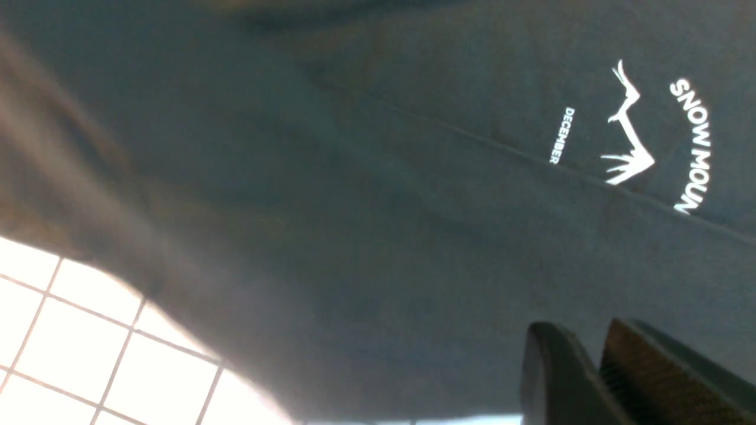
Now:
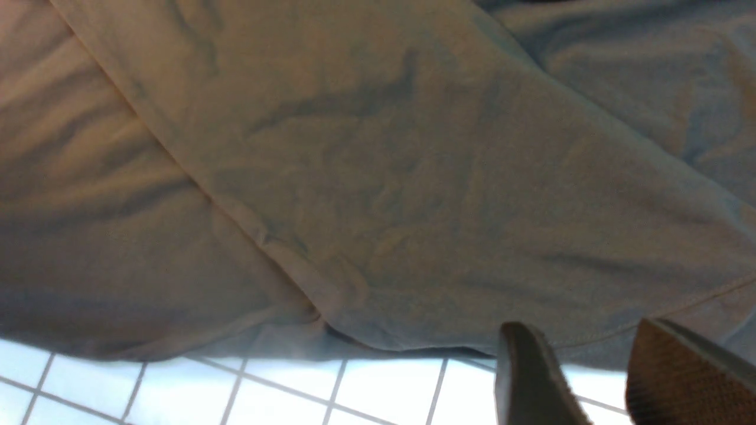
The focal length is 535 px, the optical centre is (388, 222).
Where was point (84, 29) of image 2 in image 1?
out of view
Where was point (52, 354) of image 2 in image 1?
[61, 257]
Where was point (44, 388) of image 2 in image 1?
[52, 290]
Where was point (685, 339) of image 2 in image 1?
on the gripper
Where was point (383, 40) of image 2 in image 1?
out of view
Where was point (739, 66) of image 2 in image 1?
out of view
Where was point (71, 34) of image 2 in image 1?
out of view
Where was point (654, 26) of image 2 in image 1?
out of view
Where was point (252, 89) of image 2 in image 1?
out of view
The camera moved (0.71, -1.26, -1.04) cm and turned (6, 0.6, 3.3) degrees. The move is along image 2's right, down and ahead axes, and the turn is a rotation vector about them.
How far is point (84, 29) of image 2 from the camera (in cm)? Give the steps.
In image 1: out of view, so can't triangulate
Depth ≈ 31.1 cm
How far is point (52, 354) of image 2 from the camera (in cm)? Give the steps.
In image 1: (61, 257)
Lens distortion: small
Corrected for the turn = (61, 257) rotated by (-6, -0.6, -3.3) degrees = (53, 334)
Parallax in y = 334 − 354 = -20 px
Pixels from centre = 334 − 222 = 112 px
Depth = (focal length × move down − pixels from centre × move ahead) ÷ parallax = (535 × (-1.26) − 112 × (-1.04)) ÷ (-20) = (-674.1 − (-116.48)) ÷ (-20) = -557.62 ÷ (-20) = 27.9 cm
